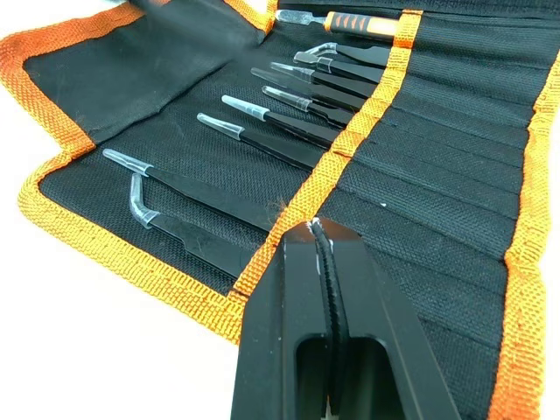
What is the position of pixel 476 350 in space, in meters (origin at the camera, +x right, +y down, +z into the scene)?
(0.047, 0.034, 0.082)

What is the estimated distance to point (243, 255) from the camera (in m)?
0.11

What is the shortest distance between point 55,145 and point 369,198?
119 millimetres

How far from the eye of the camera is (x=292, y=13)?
20.0 cm

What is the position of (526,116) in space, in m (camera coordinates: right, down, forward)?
(0.101, -0.038, 0.139)

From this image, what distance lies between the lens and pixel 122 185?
0.12m

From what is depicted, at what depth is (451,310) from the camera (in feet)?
0.29

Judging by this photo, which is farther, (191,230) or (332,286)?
(191,230)

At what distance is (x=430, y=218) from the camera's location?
0.11m

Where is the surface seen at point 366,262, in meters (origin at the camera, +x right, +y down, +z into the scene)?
(0.018, 0.011, 0.072)

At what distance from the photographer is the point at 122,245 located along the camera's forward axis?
106 mm

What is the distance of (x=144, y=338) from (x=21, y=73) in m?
0.12

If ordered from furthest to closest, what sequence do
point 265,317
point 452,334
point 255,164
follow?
point 255,164 > point 452,334 > point 265,317

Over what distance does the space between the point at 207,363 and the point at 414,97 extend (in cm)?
13.6

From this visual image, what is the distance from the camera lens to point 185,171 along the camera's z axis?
0.13 m

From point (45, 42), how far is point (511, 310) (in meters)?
0.20

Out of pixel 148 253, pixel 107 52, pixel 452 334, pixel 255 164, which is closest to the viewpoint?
pixel 452 334

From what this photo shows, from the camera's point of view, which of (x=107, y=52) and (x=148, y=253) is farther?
(x=107, y=52)

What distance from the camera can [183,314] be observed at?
9.4 cm

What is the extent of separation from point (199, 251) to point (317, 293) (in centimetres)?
5.3

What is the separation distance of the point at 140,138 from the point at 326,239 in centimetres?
9.8

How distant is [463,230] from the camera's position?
10.5 centimetres

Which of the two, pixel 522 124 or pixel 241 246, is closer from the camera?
pixel 241 246
